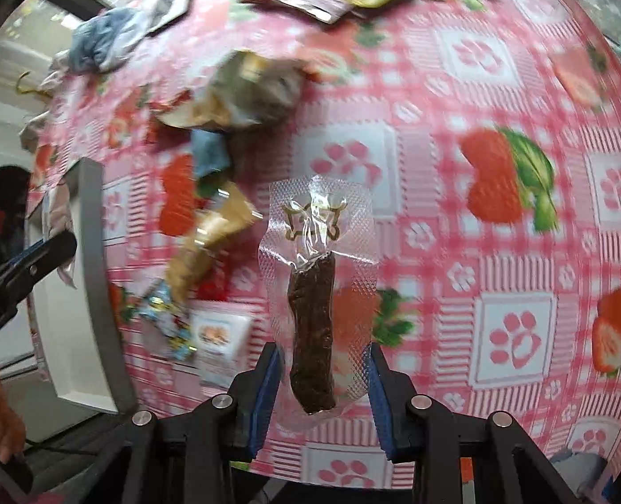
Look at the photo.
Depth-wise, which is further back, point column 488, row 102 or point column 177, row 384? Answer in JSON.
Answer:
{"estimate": "point column 177, row 384"}
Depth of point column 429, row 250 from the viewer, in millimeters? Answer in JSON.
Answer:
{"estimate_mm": 167}
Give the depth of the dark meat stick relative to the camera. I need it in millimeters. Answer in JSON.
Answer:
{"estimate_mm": 101}
